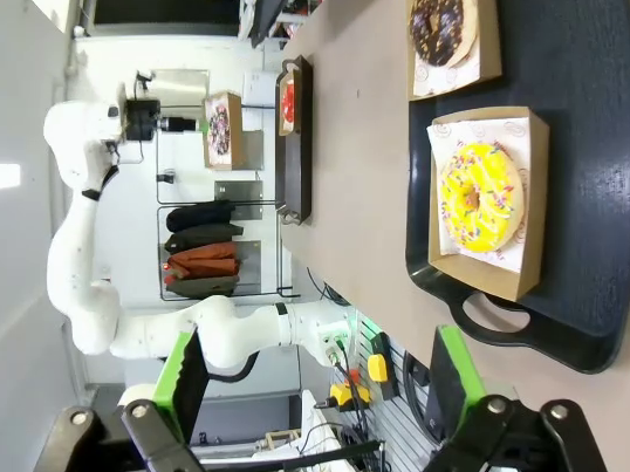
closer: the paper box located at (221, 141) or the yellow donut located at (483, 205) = The yellow donut
